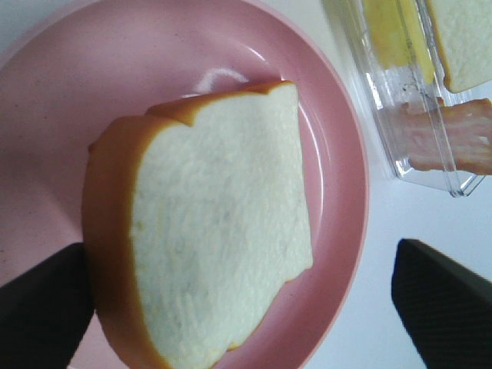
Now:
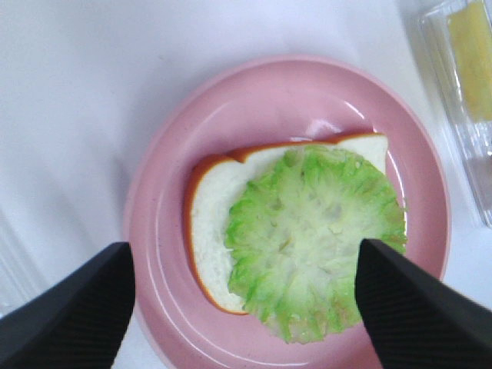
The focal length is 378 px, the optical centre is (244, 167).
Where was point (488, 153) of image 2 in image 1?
[400, 101]
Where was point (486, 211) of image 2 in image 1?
[395, 162]
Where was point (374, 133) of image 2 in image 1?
[283, 84]
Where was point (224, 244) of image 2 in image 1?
hidden
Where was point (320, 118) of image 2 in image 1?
[218, 68]
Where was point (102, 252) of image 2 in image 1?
on the gripper
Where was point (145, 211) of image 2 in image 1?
out of view
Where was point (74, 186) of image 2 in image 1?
out of view
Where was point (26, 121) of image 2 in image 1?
out of view
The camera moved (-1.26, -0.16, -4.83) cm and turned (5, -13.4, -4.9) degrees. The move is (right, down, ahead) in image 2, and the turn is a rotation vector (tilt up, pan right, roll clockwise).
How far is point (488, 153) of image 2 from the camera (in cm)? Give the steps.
In image 1: (400, 101)
Lens distortion: small
With the camera's turn undone = (400, 101) rotated by (-5, 13.4, 4.9) degrees = (519, 147)
Shift in x = 519 − 488 = 31 px
Pixels from centre = 519 − 244 = 275 px
Depth = (focal length × move right − pixels from centre × move ahead) / shift = (378 × (-1.26) − 275 × (-4.83)) / 31 = (-476.28 − (-1328.25)) / 31 = 851.97 / 31 = 27.5 cm
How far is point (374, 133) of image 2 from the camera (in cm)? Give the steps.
In image 1: (283, 84)
Lens distortion: small
With the camera's turn undone = (283, 84) rotated by (-5, 13.4, 4.9) degrees = (381, 122)
Shift in y = 122 − 133 = -11 px
Pixels from centre = 122 − 167 = -45 px
Depth = (focal length × move down − pixels from centre × move ahead) / shift = (378 × (-0.16) − (-45) × (-4.83)) / (-11) = (-60.48 − 217.35) / (-11) = -277.83 / (-11) = 25.3 cm
